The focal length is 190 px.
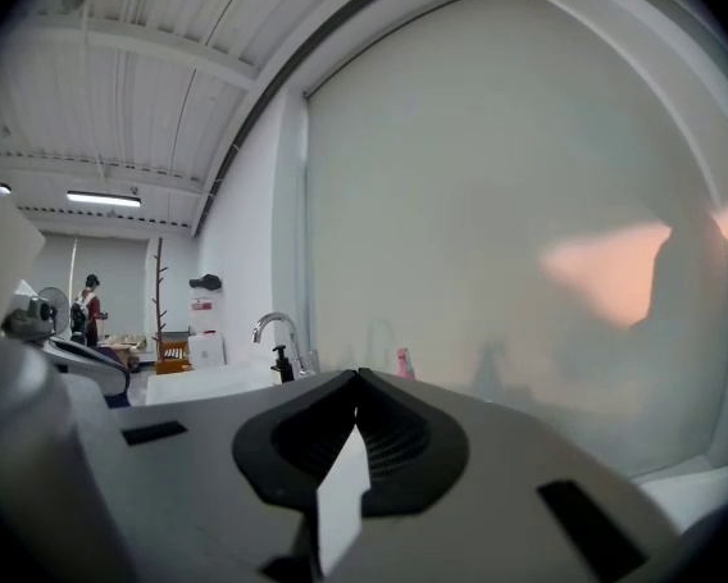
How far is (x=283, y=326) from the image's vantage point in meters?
0.833

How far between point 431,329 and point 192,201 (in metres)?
3.980

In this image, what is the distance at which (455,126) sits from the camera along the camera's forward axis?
0.457 metres

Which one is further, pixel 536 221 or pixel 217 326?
pixel 217 326

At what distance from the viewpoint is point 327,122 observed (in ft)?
2.838

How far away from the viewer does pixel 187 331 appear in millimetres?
3164

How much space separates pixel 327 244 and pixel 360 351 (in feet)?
1.554

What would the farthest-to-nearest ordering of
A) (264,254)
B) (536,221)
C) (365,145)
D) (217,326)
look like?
1. (217,326)
2. (264,254)
3. (365,145)
4. (536,221)

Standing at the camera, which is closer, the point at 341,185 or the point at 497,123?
the point at 497,123

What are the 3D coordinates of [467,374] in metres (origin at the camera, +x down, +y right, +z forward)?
(0.228, 0.276, 0.471)

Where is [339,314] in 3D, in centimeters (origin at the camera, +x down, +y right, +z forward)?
(9.4, -10.1, 77.5)

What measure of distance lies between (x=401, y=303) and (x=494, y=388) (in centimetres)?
35.5

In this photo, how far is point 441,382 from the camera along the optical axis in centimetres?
51.4

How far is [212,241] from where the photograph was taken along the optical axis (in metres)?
2.026

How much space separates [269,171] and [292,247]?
1.564ft

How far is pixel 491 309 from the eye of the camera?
43.7 centimetres

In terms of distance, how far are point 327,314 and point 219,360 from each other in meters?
1.313

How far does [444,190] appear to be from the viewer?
1.651 ft

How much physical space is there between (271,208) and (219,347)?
131.5 centimetres

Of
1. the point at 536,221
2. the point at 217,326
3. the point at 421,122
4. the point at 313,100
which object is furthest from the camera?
the point at 217,326

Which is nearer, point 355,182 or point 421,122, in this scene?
point 421,122

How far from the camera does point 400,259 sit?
601mm

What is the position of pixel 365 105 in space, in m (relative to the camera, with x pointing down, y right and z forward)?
(-0.887, 0.011, 0.687)
